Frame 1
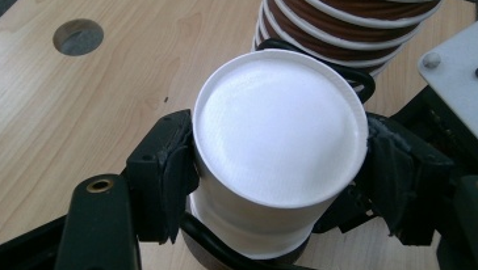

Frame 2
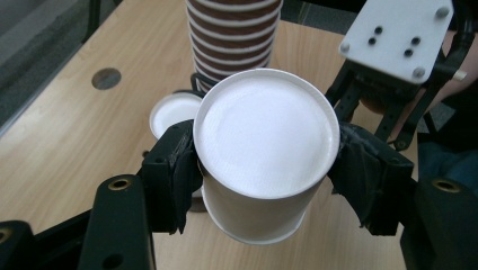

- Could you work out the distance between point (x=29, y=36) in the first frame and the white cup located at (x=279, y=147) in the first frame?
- About 32.3 cm apart.
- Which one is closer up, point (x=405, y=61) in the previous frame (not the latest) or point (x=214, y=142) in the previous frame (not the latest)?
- Looks like point (x=214, y=142) in the previous frame (not the latest).
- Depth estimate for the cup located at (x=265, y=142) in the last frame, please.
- About 9.2 cm.
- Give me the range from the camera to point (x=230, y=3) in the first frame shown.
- It's roughly 33.0 cm from the lens.
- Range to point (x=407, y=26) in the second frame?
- It's 15.2 cm away.
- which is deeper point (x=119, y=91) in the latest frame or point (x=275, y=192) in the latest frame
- point (x=119, y=91) in the latest frame
